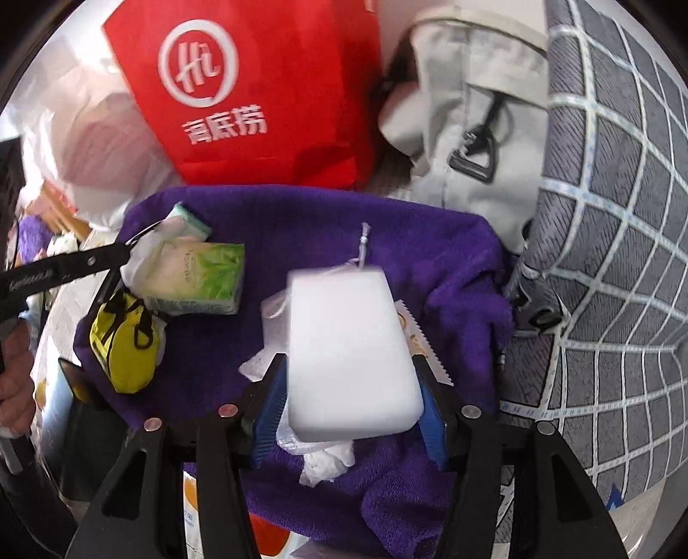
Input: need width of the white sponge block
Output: 4.9 cm
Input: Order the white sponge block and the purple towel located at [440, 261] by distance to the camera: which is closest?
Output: The white sponge block
